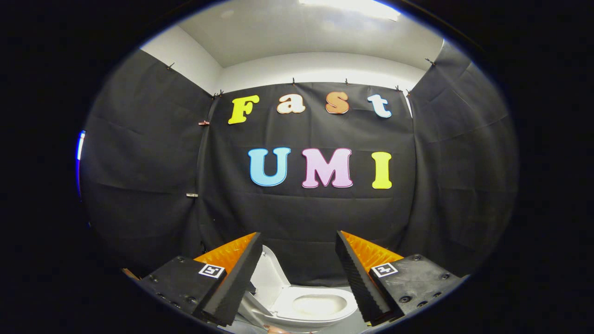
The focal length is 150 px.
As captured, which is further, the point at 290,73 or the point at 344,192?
the point at 290,73

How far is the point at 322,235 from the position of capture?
959 millimetres

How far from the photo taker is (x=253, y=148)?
115.0 centimetres

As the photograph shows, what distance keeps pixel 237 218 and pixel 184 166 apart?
65.1 cm

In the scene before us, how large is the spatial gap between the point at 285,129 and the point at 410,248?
149.1 cm

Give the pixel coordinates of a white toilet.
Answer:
(320, 306)

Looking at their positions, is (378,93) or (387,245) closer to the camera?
(387,245)

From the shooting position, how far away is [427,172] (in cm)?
87.3

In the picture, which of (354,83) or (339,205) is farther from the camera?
(354,83)

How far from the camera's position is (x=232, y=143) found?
3.811 feet

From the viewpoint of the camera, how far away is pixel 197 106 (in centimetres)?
110.0

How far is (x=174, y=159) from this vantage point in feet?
2.843

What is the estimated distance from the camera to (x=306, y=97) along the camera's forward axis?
1306 millimetres

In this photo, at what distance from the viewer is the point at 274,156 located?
44.26 inches

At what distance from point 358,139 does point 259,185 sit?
0.870 m

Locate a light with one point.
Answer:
(352, 6)

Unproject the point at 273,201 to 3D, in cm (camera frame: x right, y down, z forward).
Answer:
(-19.4, 22.8, 102.9)

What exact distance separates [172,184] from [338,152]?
130.4cm

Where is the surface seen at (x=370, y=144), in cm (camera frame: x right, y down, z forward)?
(55.3, -26.6, 111.3)
